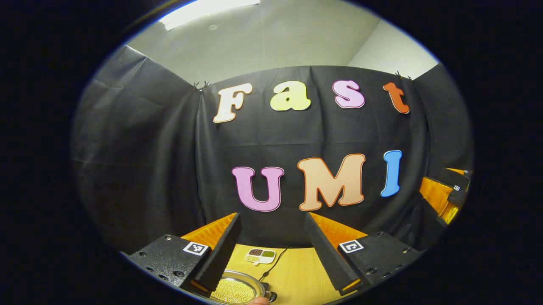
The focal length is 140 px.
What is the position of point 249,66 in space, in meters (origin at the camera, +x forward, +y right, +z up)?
(1.722, -0.358, 1.596)

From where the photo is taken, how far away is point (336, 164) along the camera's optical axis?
0.591 m

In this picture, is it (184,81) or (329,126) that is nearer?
(329,126)

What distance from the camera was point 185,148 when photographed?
29.14 inches

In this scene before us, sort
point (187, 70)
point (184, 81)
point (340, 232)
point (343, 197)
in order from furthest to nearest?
point (187, 70), point (184, 81), point (343, 197), point (340, 232)

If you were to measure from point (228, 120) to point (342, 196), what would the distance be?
797 mm

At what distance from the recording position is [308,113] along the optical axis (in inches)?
26.14

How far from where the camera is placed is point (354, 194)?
55.2 cm

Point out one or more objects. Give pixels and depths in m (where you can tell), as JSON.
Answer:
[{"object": "yellow wooden table", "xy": [297, 275]}, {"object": "small divided dish", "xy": [259, 255], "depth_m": 0.557}, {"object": "black cable", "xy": [265, 274]}]

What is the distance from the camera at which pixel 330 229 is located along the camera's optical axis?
104mm

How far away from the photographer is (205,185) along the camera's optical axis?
78.1 centimetres

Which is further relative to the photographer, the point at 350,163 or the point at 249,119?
the point at 249,119

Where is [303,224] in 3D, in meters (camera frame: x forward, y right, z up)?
(0.621, 0.168, -0.422)

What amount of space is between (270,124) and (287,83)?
332 millimetres

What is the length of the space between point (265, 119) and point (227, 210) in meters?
0.651

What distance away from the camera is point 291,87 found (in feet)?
2.336

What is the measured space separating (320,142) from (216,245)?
0.634 meters

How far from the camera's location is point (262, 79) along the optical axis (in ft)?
2.563
